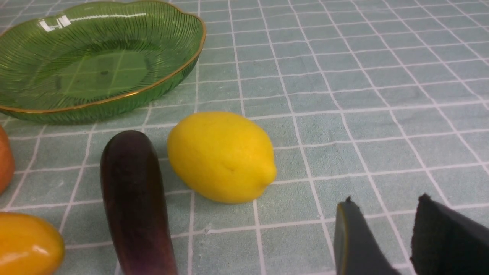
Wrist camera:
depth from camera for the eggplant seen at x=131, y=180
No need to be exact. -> 22 cm
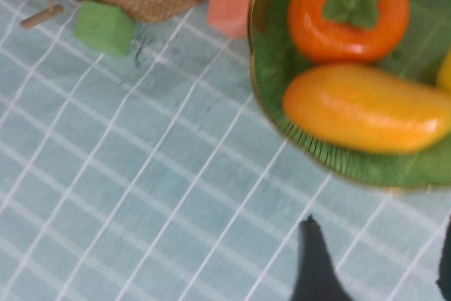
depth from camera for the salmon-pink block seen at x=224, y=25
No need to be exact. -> 32 cm
